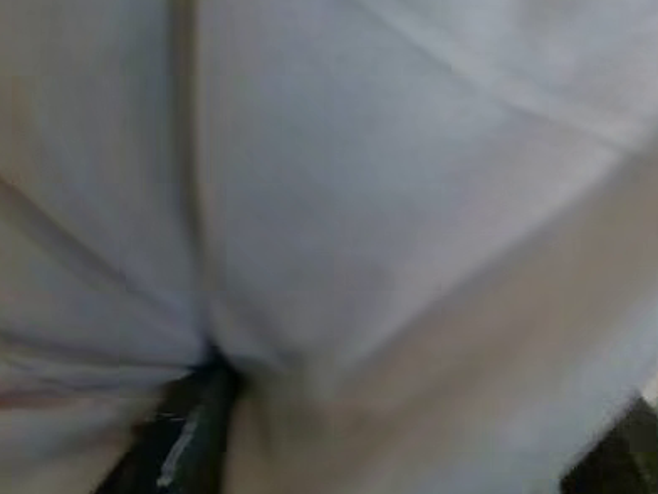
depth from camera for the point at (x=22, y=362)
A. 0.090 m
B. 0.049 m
A.
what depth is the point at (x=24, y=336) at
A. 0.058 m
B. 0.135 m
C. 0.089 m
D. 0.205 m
C.
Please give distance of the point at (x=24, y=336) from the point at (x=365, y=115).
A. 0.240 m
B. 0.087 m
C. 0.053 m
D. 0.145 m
C.
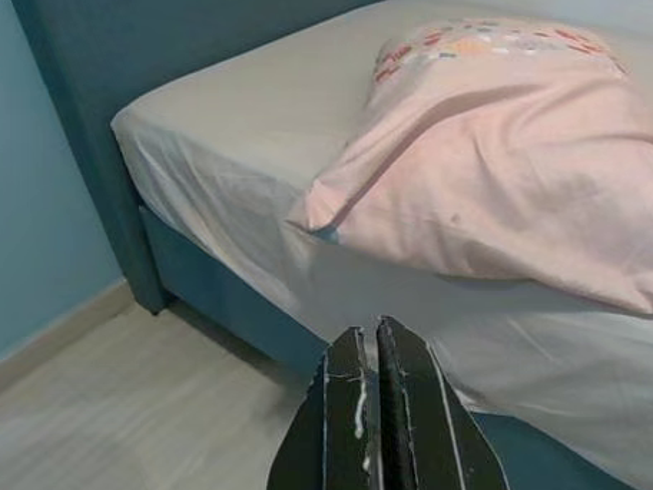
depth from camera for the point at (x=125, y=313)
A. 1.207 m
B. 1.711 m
A.
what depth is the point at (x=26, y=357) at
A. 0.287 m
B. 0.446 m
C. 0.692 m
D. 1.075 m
D.
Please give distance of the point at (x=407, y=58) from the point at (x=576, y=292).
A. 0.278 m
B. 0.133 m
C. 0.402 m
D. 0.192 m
C.
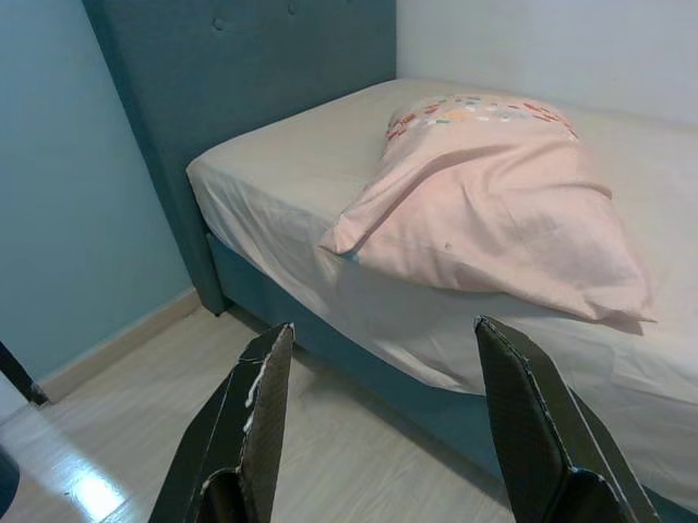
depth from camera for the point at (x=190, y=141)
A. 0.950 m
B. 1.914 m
A.
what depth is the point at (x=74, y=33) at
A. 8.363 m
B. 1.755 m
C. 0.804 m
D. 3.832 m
C.
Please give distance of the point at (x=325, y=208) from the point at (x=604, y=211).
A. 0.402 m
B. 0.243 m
A.
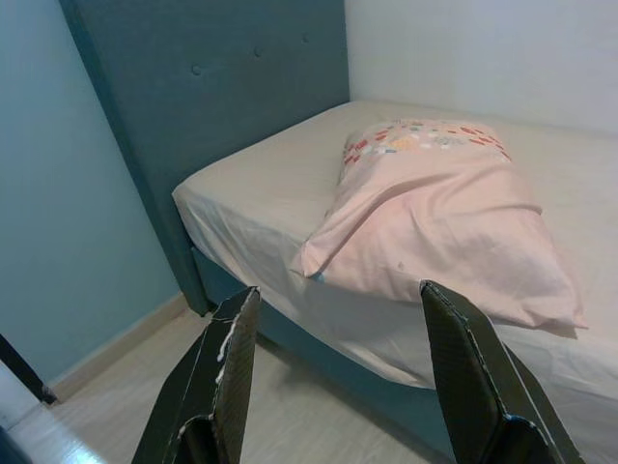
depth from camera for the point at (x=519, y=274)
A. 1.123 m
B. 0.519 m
B.
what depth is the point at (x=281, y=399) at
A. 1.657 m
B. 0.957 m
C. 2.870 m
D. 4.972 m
B.
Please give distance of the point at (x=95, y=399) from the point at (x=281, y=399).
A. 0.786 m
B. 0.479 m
B.
